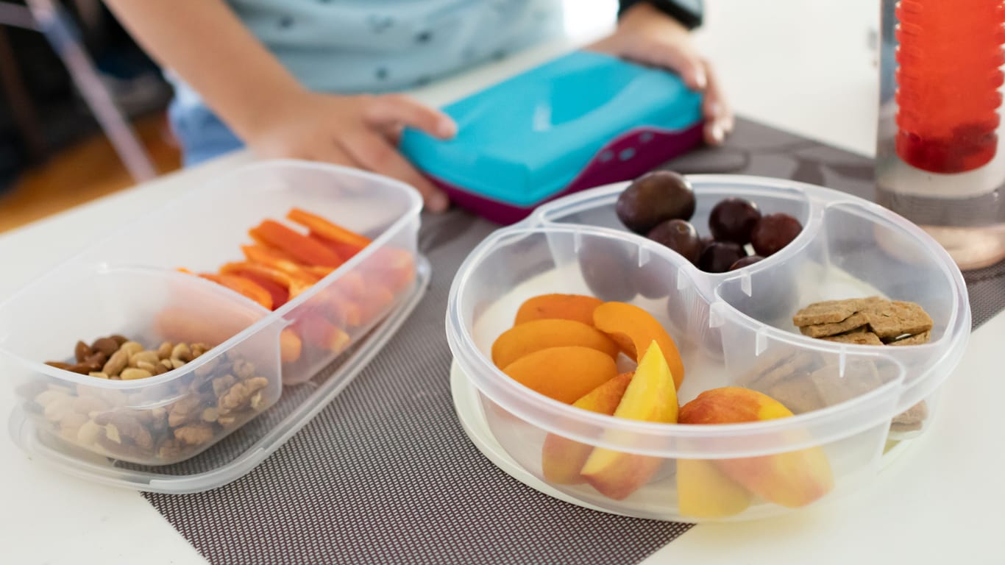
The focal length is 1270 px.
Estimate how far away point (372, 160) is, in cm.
73.8
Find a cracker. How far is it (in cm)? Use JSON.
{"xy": [830, 310], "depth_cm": 50.3}
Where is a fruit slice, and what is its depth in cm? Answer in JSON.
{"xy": [635, 407], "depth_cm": 45.6}
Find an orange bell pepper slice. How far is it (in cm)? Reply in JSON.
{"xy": [294, 244], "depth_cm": 61.8}
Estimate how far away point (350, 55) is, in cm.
88.7
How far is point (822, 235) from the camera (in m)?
0.554
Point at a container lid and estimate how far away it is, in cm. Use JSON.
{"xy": [549, 126], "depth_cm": 69.3}
